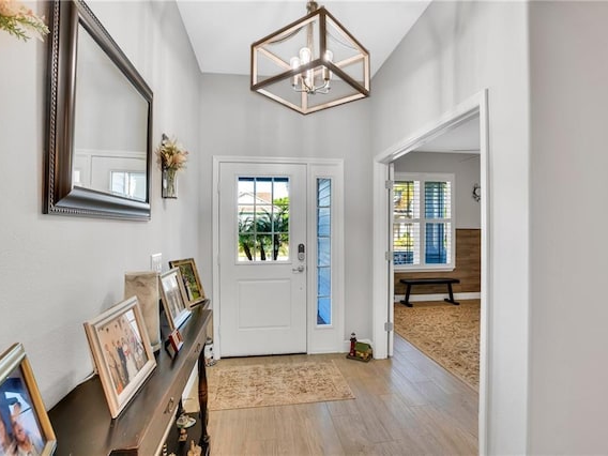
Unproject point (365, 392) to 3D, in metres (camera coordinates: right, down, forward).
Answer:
(0.51, 1.36, 2.60)

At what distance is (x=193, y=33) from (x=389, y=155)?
6.57 feet

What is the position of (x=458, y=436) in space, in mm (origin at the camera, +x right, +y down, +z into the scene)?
(1012, 1367, 2068)

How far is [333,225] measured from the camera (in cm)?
335

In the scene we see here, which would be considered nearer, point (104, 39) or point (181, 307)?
point (104, 39)

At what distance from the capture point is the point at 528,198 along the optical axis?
4.60 ft

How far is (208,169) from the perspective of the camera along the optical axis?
3.17 m

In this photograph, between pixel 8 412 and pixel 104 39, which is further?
pixel 104 39

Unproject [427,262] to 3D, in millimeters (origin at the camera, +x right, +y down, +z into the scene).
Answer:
(2301, 651, 5875)

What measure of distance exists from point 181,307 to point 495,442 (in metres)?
1.74

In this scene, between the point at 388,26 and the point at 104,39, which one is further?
the point at 388,26

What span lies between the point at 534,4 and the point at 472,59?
0.38 metres

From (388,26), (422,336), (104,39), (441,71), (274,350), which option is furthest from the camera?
(422,336)

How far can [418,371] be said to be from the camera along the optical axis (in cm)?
298

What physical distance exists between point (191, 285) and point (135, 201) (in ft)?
2.43

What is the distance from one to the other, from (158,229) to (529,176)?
1934 mm

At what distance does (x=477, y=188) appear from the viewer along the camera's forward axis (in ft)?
19.7

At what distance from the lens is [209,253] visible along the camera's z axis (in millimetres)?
3186

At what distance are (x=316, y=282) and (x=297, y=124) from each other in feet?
5.52

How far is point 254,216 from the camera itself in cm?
325

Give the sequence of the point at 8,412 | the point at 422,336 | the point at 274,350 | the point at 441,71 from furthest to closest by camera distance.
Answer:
the point at 422,336 > the point at 274,350 > the point at 441,71 > the point at 8,412

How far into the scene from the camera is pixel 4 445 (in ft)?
1.79

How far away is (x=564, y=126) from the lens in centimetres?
143
